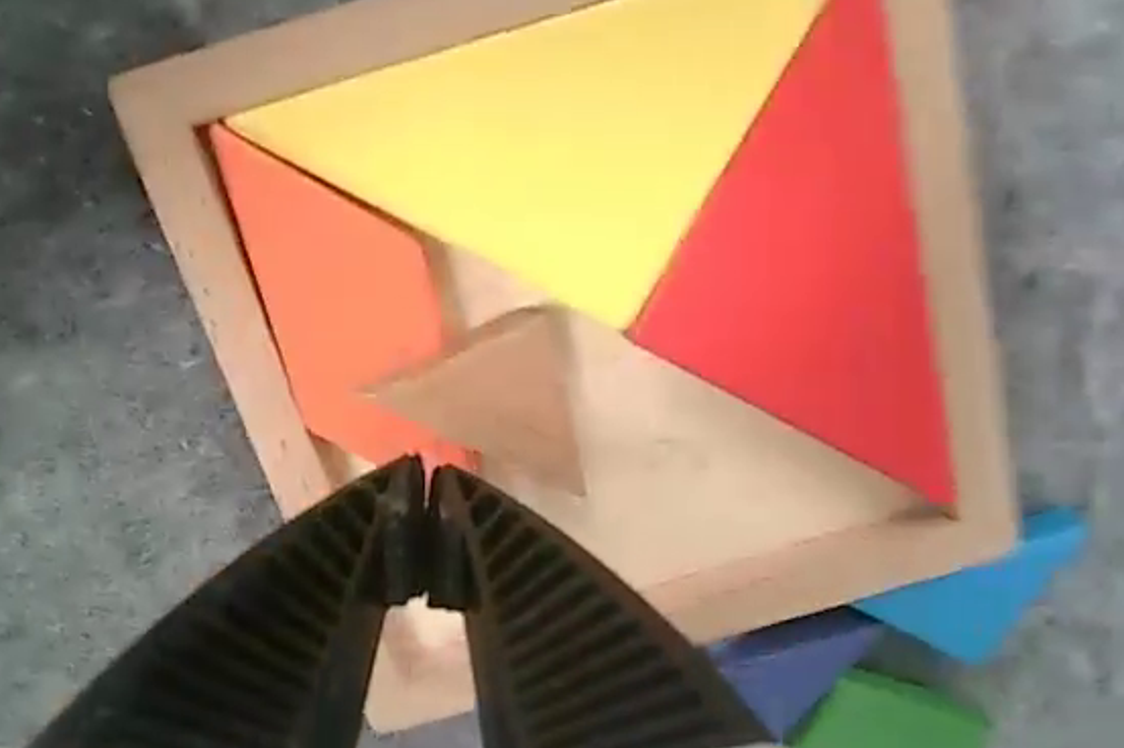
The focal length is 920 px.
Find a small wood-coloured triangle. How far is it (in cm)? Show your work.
Position in the image: (503, 397)
Edges: (472, 448), (535, 307)
Size in pixels = sqrt((535 - 472)^2 + (448 - 307)^2) = 154 px
Physical size: about 2.5 cm
Distance from the camera = focal length * physical size / size in pixels = 920 * 2.5 / 154 = 14.9 cm
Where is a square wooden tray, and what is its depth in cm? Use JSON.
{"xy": [181, 116], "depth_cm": 13.4}
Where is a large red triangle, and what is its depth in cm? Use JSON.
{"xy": [820, 238], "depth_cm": 14.4}
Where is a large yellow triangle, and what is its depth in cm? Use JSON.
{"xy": [553, 116], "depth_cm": 13.6}
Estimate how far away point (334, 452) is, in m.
0.153
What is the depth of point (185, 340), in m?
0.153
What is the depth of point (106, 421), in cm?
15.6
